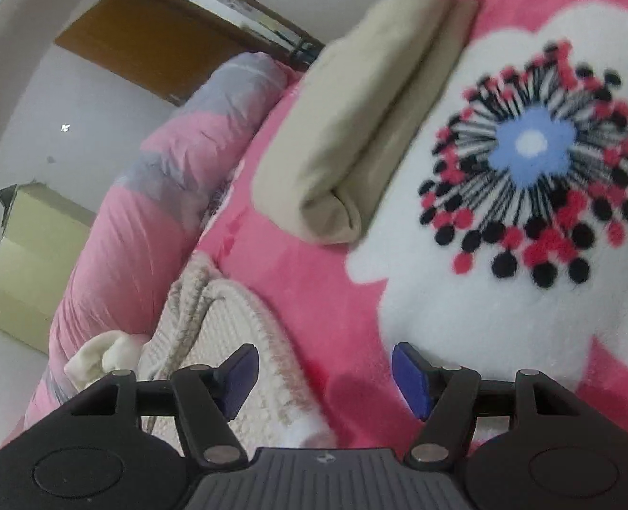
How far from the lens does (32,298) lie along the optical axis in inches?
74.18

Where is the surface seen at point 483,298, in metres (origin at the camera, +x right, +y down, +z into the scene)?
(0.065, 0.016, 0.126)

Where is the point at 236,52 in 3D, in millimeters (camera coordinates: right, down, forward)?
(-577, -1493, 2288)

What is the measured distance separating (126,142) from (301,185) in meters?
2.552

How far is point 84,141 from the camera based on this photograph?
214.5 centimetres

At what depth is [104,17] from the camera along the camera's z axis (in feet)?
5.826

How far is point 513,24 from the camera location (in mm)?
167

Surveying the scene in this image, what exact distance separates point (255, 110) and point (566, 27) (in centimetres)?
86.1

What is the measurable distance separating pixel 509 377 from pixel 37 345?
2.868m

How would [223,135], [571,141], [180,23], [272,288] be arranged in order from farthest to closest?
[180,23]
[223,135]
[272,288]
[571,141]

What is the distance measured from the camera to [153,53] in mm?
1980

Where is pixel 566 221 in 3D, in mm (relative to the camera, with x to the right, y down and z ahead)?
(93, -13, 108)

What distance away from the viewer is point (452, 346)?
128 mm

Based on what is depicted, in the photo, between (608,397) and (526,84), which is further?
(526,84)

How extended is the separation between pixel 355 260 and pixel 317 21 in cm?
179.4

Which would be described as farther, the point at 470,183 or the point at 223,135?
the point at 223,135

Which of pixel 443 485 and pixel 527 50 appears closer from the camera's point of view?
pixel 443 485

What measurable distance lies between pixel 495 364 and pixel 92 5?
305.3 centimetres

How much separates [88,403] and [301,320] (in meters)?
0.185

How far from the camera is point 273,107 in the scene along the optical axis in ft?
2.992

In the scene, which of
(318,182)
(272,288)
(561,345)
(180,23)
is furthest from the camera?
(180,23)

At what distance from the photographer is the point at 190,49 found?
6.930 ft

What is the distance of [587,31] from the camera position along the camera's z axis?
0.365ft
